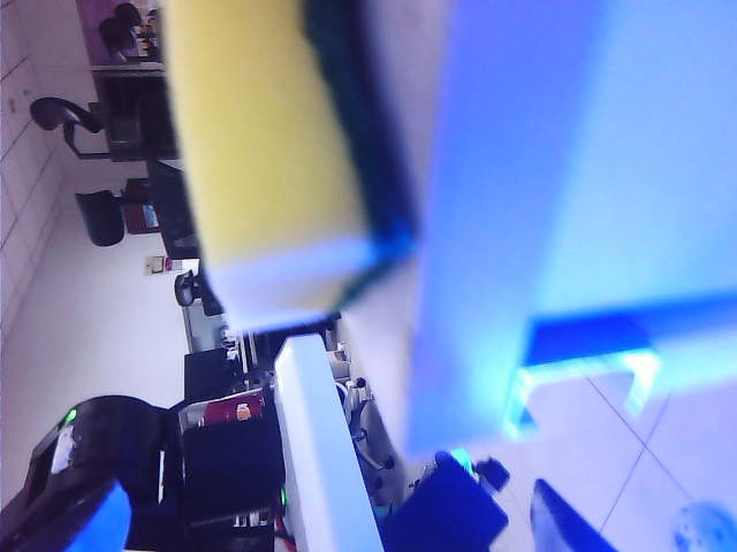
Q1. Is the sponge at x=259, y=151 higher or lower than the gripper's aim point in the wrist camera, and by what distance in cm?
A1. Up 5.6 centimetres.

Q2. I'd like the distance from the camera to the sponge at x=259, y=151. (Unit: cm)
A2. Roughly 8.0 centimetres.

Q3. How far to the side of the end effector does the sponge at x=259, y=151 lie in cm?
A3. Left 0.9 centimetres.

